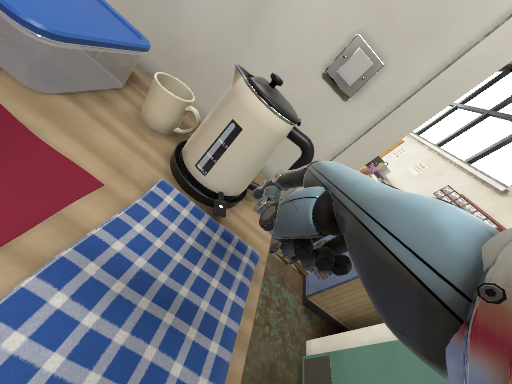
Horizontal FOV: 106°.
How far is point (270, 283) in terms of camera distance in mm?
1494

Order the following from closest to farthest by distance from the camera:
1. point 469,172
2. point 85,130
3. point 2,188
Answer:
point 2,188
point 85,130
point 469,172

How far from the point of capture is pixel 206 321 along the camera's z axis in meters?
0.253

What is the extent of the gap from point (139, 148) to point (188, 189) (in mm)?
118

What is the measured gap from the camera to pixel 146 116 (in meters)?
0.390

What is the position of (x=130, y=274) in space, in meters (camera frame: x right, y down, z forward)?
(-0.150, 0.098, 0.230)

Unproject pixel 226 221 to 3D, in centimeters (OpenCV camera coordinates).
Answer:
(-5.9, 5.9, 38.8)

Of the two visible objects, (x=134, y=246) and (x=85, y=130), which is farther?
(x=85, y=130)

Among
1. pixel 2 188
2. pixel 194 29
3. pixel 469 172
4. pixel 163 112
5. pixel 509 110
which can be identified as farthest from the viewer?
pixel 509 110

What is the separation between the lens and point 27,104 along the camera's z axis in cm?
27.5

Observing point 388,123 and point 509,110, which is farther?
point 509,110

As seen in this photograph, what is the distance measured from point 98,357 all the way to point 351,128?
1.934 feet

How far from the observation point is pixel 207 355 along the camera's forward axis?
231 mm

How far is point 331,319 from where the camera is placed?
1.598 m

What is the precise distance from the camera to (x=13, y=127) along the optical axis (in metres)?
0.245

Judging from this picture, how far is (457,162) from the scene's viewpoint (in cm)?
190.6

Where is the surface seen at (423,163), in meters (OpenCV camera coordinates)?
(1.980, -0.337, 2.285)

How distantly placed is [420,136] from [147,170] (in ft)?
11.446

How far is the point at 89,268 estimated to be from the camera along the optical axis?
0.687ft

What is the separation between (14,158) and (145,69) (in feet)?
1.380

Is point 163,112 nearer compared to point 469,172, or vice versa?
point 163,112

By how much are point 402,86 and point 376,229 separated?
0.521 m

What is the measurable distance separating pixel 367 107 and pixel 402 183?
240.6 centimetres
